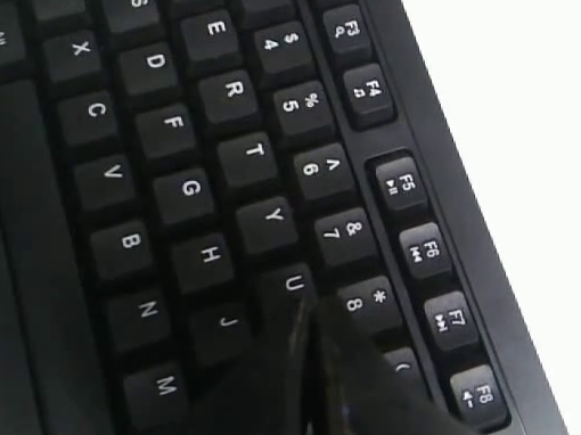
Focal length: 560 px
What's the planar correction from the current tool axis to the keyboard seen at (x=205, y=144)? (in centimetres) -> left by 2.8 centimetres, up by 3.6 centimetres
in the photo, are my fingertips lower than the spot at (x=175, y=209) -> yes
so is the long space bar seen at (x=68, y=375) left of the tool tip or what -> yes
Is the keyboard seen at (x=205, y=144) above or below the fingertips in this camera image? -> above
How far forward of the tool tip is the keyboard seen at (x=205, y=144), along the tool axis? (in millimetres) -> 52 millimetres
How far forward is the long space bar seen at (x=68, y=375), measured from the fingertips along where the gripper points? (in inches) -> 0.7 inches
